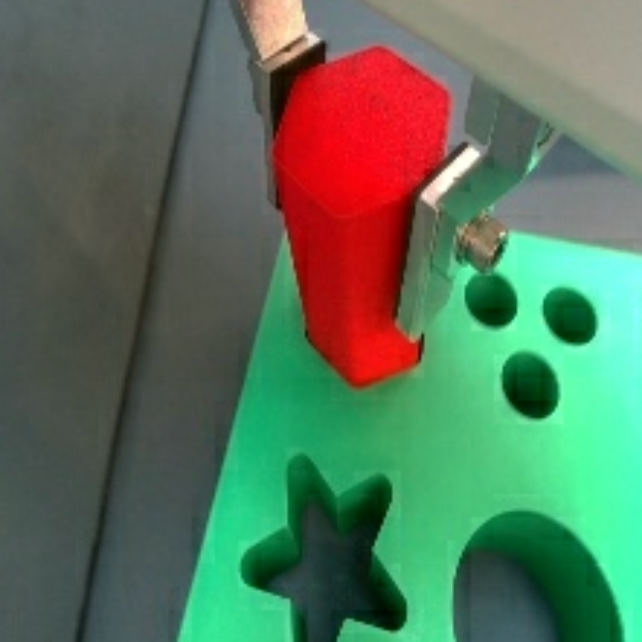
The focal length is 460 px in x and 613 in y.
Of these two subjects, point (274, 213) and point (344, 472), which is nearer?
point (344, 472)

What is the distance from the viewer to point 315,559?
195 mm

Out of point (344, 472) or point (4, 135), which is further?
point (4, 135)

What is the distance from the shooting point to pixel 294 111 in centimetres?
12.7

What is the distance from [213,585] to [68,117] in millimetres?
202

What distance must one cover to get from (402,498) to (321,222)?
8.2cm

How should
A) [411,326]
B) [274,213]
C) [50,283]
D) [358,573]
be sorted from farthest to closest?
[274,213] → [50,283] → [358,573] → [411,326]

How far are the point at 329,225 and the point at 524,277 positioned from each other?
115mm

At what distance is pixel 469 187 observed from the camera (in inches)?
3.97

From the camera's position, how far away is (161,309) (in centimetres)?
25.4

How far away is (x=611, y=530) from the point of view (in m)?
0.149

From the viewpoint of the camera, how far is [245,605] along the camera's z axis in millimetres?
147

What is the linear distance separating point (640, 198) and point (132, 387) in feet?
0.985

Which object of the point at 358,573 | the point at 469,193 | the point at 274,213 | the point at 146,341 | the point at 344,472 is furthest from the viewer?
the point at 274,213

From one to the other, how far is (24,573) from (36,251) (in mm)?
107

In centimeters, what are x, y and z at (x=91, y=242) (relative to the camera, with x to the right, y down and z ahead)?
(-11.9, -3.0, 23.5)

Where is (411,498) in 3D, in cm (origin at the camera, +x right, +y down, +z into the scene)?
(3.1, 4.6, 15.8)

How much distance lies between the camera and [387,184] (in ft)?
0.368

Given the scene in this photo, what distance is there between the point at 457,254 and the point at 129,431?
7.22 inches

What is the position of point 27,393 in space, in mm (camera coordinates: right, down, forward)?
(-126, 23, 194)

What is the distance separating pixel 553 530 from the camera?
15.5 cm

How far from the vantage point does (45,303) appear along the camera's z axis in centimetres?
20.9
